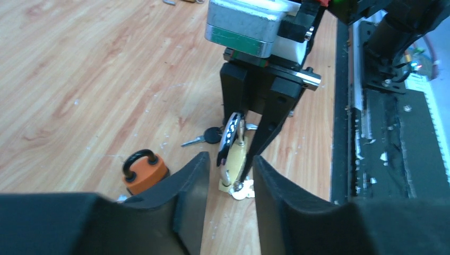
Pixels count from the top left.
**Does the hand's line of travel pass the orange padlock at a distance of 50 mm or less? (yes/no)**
no

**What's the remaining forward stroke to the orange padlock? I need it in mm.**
Roughly 29 mm ahead of the tips.

